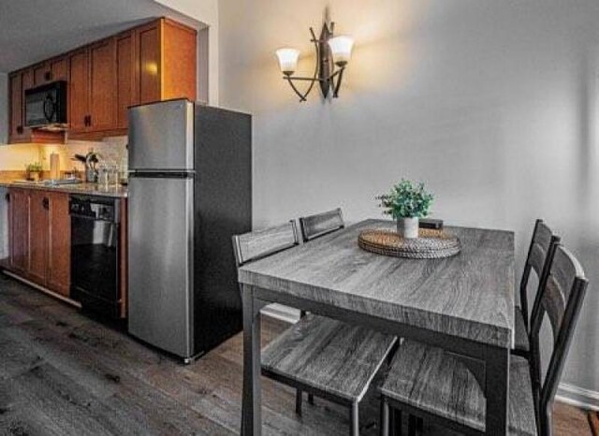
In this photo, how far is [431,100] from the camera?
2.14 m

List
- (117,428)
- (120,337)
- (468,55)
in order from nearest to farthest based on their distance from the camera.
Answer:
(117,428)
(468,55)
(120,337)

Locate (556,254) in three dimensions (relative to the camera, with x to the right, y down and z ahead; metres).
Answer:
(0.78, 0.11, 1.15)

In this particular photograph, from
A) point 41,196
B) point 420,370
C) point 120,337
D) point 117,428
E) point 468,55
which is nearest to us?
point 420,370

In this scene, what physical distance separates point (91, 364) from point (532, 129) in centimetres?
271

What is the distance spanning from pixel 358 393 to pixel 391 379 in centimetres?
11

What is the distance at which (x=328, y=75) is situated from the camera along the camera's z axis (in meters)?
2.46

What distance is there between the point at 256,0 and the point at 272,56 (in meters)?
0.45

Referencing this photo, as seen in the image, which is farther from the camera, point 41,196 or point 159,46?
point 41,196

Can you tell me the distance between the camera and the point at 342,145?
8.16 feet

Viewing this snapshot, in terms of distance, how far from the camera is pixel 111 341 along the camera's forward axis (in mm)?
2479

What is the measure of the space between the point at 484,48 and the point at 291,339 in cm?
176

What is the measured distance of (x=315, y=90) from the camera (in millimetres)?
2570

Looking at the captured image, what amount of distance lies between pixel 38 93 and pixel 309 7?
3.15 m

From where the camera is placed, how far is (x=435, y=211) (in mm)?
2156

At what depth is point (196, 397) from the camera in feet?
6.18

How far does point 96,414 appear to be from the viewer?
5.67 ft

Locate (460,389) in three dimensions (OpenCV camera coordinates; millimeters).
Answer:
(460, 489, 1071)

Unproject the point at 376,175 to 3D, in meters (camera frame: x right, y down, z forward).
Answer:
(0.48, -0.27, 2.35)

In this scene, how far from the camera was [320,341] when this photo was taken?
4.58 feet

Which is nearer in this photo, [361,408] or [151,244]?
[361,408]

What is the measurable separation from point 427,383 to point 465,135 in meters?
1.42

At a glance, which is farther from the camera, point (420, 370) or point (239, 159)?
point (239, 159)
